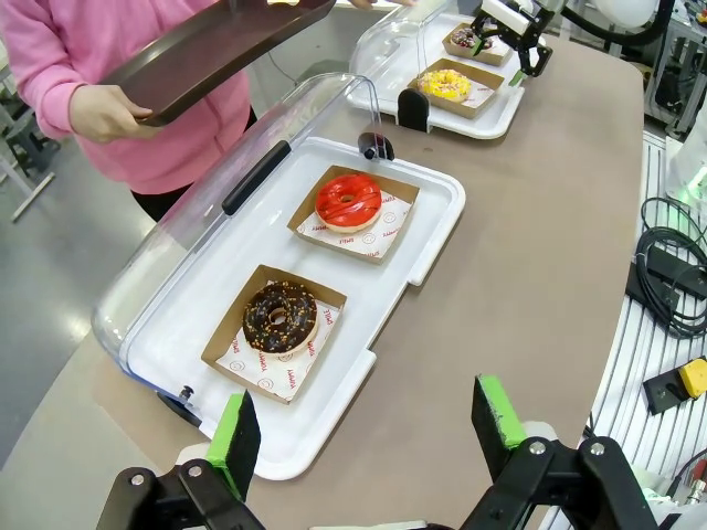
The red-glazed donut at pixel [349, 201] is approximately 3.5 inches in width.
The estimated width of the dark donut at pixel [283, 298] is 3.5 inches.
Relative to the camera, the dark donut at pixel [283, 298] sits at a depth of 18.5 inches.
